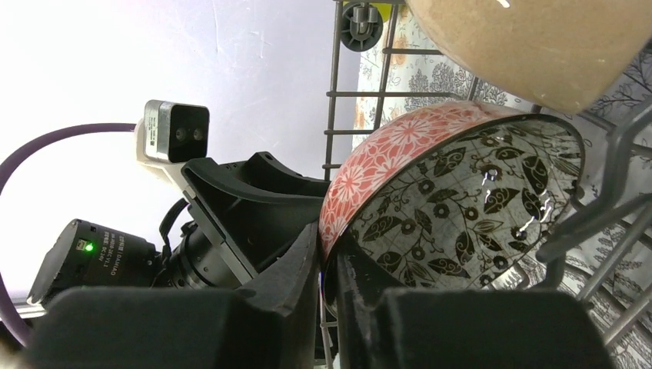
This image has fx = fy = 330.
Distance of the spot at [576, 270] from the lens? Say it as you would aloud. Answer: Fifteen centimetres.
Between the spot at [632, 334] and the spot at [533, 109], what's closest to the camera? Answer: The spot at [632, 334].
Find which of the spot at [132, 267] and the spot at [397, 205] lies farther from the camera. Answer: The spot at [132, 267].
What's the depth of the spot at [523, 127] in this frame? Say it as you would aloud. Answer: Thirteen centimetres.
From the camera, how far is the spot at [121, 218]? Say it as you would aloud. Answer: Sixty-three centimetres.
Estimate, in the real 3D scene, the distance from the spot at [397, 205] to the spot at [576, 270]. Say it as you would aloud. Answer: Nine centimetres.
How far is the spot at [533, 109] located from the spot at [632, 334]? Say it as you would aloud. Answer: Eleven centimetres.
